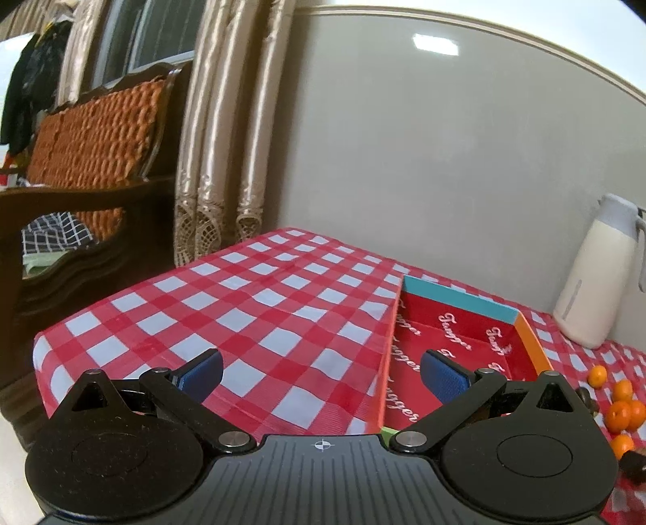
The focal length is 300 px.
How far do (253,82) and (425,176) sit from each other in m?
0.418

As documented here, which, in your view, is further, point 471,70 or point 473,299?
point 471,70

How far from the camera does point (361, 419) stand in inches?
8.56

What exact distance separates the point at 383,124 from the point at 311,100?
0.576ft

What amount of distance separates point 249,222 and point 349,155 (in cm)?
26.6

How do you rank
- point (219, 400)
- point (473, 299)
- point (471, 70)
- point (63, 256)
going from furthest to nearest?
point (63, 256), point (471, 70), point (473, 299), point (219, 400)

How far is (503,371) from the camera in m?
0.297

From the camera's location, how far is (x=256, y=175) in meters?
0.623

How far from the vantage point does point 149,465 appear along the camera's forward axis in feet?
0.150

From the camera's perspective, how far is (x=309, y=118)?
60.8 cm

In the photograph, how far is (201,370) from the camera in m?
0.109

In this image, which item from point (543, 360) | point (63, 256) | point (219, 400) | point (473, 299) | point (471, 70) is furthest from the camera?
point (63, 256)

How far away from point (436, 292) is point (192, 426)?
0.334 m

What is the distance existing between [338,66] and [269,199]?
0.359 metres

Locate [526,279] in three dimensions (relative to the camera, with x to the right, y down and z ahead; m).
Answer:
(0.412, 0.000, 0.513)

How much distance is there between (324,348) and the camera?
0.960ft

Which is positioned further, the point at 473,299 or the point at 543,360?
the point at 473,299

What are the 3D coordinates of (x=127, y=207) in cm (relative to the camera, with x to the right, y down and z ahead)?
(-48.6, -17.8, 62.4)

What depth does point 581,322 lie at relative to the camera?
37.2 centimetres

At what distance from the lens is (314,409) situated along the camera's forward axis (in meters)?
0.220

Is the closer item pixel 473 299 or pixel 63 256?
pixel 473 299

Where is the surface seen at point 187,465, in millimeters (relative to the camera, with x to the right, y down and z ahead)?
(-28, 38, 48)

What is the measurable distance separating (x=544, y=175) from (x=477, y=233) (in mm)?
189
